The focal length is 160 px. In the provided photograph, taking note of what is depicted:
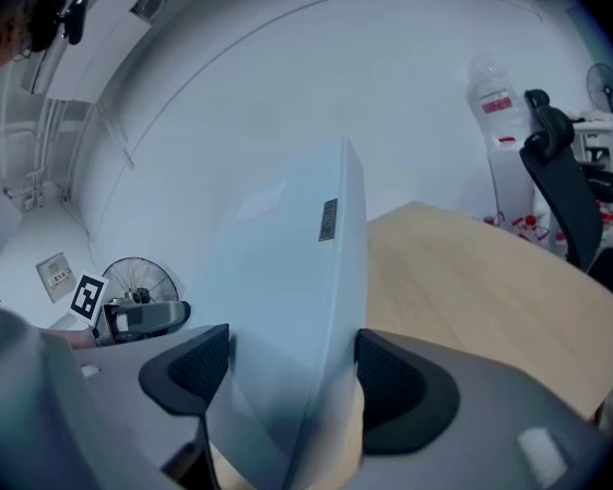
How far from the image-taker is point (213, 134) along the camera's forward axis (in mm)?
784

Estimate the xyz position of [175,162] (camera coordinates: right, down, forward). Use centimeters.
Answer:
(-86.9, -57.1, 85.5)

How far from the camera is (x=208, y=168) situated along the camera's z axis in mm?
858

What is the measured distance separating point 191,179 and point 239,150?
393 mm

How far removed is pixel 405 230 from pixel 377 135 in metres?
0.506

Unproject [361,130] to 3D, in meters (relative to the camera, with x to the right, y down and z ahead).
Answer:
(0.279, -0.570, 0.720)

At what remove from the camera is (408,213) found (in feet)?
2.334

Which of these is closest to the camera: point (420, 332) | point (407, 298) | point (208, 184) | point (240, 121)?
point (420, 332)

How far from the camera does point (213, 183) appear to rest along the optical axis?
890 millimetres

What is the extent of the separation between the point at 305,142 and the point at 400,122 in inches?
19.74

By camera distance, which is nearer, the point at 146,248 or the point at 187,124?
the point at 187,124

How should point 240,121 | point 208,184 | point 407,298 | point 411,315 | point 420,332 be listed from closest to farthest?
point 420,332
point 411,315
point 407,298
point 240,121
point 208,184

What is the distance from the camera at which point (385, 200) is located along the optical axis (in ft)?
2.711

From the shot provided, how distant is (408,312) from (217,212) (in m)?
1.063

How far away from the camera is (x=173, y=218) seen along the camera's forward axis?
3.283ft

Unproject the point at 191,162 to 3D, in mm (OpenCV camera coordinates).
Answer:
(-718, -537, 851)

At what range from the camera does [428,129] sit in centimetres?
66.4

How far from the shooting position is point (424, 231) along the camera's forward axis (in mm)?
521

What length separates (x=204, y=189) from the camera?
0.907m

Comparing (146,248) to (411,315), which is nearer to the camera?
(411,315)

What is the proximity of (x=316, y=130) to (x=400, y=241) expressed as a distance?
658mm

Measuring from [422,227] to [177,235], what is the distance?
148.6cm

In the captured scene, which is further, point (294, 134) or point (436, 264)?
point (294, 134)
